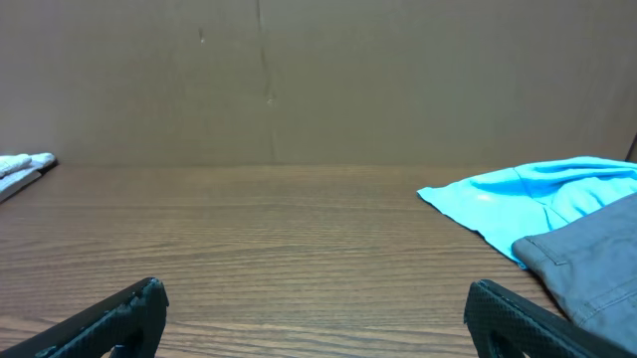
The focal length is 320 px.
The camera sees the spot at pixel 473,156 at a depth of 61.3 cm.
From the viewpoint of this photo, the spot at pixel 485,213 is 46.2 cm away.
Between the spot at pixel 290,233 and the spot at pixel 350,21, the distance is 34.7 cm.
